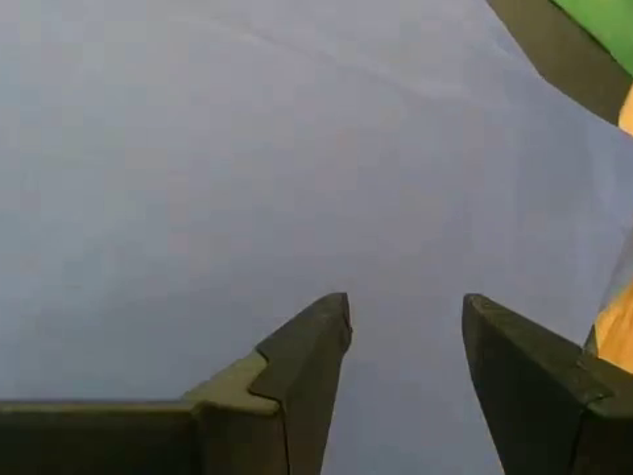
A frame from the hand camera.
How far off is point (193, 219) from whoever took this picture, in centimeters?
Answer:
15.1 cm
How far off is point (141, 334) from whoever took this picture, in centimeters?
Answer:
13.8 cm
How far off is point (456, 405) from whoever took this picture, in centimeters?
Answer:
15.3 cm
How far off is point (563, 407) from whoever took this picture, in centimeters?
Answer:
5.8 cm
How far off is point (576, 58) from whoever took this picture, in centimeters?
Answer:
22.0 cm
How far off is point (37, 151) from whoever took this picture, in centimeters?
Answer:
14.7 cm
